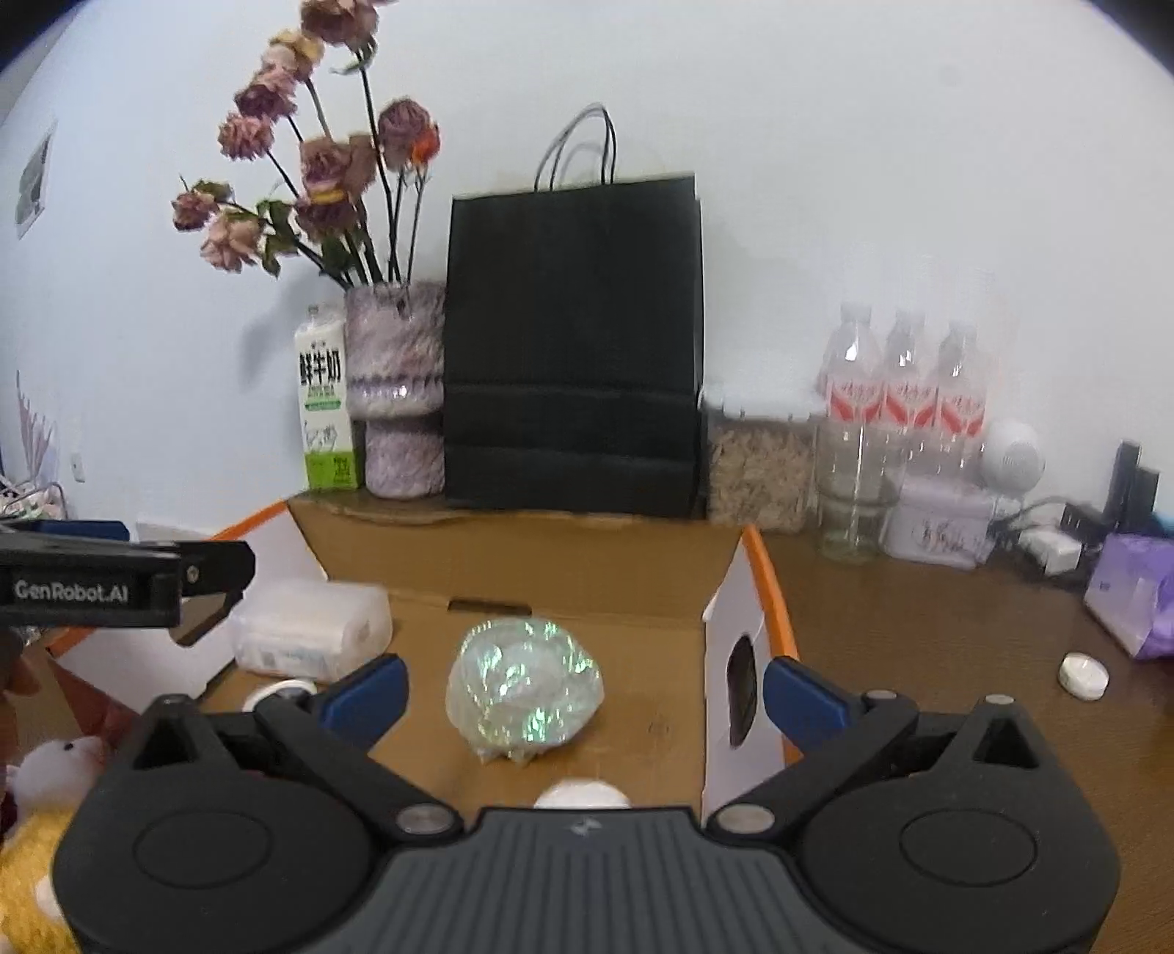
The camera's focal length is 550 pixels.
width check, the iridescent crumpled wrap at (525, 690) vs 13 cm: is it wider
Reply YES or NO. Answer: NO.
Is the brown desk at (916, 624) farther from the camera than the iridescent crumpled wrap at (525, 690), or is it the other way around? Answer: The brown desk.
